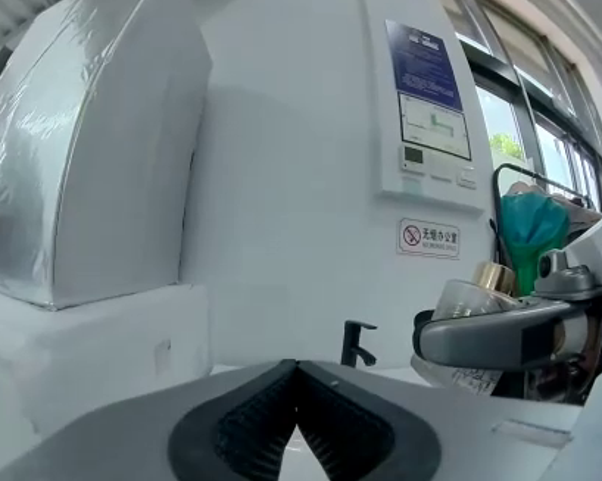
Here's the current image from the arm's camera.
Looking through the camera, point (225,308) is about 56.4 cm away.
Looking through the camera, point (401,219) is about 66.1 cm away.
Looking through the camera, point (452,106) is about 70.0 cm away.
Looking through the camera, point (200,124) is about 61.5 cm away.
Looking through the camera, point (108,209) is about 25.3 cm away.
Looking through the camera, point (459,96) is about 71.5 cm away.
